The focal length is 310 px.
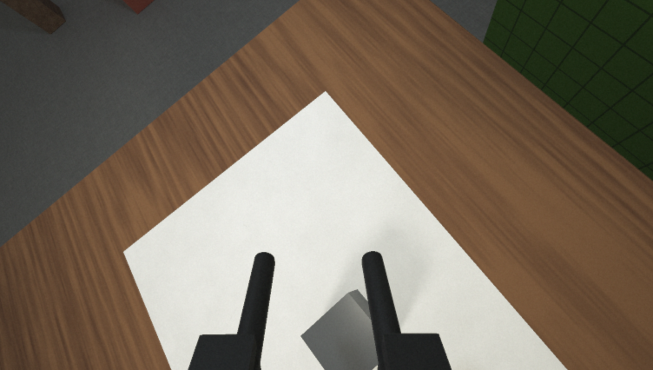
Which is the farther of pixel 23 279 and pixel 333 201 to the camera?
pixel 23 279

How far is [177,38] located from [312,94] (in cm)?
125.5

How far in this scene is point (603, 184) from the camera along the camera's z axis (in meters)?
0.23

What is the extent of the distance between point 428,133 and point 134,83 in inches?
54.75

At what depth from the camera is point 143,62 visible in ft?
4.27

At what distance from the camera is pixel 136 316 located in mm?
292

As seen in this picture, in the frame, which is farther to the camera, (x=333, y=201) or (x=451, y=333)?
(x=333, y=201)

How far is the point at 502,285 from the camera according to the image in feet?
0.75

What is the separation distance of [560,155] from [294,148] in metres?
0.21

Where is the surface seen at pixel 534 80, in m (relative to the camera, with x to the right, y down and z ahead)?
(0.429, -0.215, 0.671)

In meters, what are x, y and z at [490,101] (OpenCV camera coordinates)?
(0.135, -0.069, 0.267)

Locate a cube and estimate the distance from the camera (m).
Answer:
[344, 341], 0.202 m

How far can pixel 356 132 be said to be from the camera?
0.943 ft

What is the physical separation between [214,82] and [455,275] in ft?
0.99

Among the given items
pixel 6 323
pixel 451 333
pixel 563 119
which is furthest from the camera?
pixel 6 323

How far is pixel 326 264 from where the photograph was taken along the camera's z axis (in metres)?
0.26

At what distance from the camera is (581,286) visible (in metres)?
0.22

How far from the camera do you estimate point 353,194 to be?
0.27 metres
